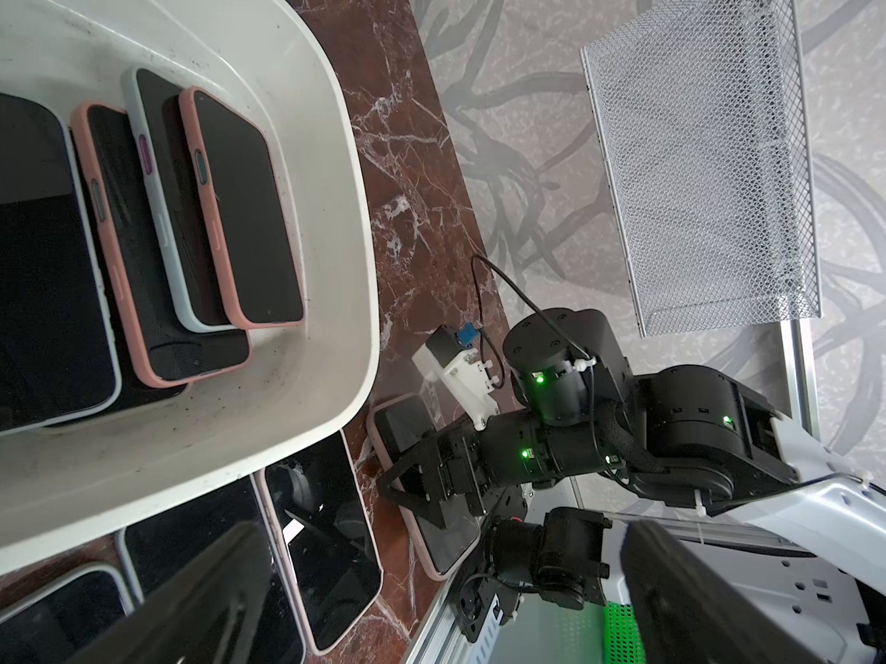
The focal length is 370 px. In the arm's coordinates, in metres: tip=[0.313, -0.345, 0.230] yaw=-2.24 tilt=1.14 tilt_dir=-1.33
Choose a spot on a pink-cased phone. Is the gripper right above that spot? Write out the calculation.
Pink-cased phone: pixel (186, 100)
Where the gripper would land: (151, 500)
Offset right in the picture ≈ -0.041 m (as if seen from straight overhead; perspective puts the point's pixel right of the landing spot)
Offset up in the picture ≈ 0.216 m
Picture right, in the arm's axes = (cos(yaw), sin(yaw)) = (cos(-2.24), sin(-2.24)) = (-0.620, -0.784)
Picture up, in the arm's axes = (-sin(yaw), cos(yaw)) = (0.784, -0.620)
Move = offset right × picture right + offset up × picture up = -0.041 × (-0.620, -0.784) + 0.216 × (0.784, -0.620) = (0.195, -0.102) m
New position = tip + move = (0.313, -0.345) + (0.195, -0.102) = (0.508, -0.447) m
Length of the move = √(0.195² + (-0.102)²) = 0.220 m
Lined up (within 0.02 m)? 0.220 ≥ 0.02, so no
